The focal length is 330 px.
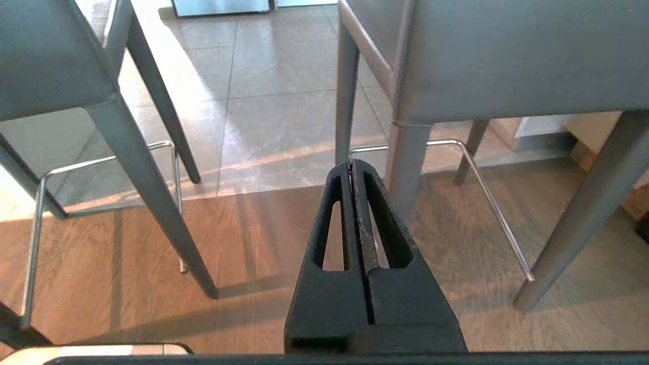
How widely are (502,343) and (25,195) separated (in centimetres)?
138.7

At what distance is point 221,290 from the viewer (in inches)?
30.82

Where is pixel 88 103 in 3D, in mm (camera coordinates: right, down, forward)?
(-291, -101, 397)

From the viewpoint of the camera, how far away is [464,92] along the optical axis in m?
0.342

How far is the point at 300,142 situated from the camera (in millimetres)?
1189

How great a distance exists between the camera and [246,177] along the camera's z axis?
41.72 inches

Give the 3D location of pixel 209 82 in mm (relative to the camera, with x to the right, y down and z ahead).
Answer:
(-543, -483, 1524)

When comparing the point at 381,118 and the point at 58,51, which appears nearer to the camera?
the point at 58,51

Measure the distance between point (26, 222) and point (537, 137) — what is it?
63.86 inches

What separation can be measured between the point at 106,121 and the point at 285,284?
20.83 inches

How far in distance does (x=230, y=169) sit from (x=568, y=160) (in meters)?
1.148

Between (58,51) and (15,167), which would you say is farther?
(15,167)

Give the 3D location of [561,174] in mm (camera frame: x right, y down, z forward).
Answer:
(769, -38, 1046)

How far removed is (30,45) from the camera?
33.5 cm

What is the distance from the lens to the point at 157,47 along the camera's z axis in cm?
183.5

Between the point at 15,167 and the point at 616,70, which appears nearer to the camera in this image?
the point at 616,70

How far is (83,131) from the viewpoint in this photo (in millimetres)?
1196

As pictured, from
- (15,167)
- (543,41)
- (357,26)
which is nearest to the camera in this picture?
(543,41)

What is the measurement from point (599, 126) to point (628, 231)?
11.93 inches

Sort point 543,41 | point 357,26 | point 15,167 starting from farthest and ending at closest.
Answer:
point 15,167, point 357,26, point 543,41

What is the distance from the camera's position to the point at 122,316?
737mm

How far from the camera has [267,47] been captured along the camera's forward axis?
1.804m

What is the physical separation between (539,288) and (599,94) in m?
0.465
